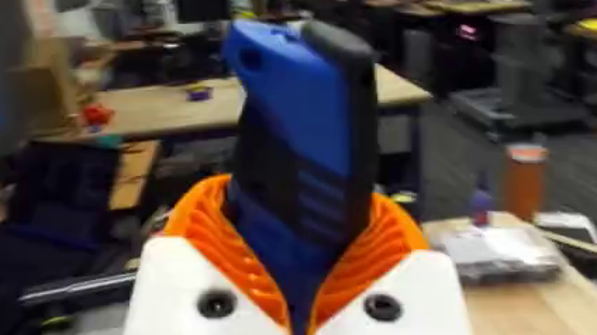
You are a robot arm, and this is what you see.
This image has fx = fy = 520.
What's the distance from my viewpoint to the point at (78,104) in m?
It's 2.68 m away.

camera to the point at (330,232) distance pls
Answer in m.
0.16 m.

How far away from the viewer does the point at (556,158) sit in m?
Estimated at 3.43 m.

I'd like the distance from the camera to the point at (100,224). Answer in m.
It's 1.17 m away.

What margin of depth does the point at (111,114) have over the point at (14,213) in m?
1.34 m, approximately.

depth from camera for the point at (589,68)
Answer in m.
The point at (589,68) sits about 4.41 m away.

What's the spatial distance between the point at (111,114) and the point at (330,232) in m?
2.61 m or so.

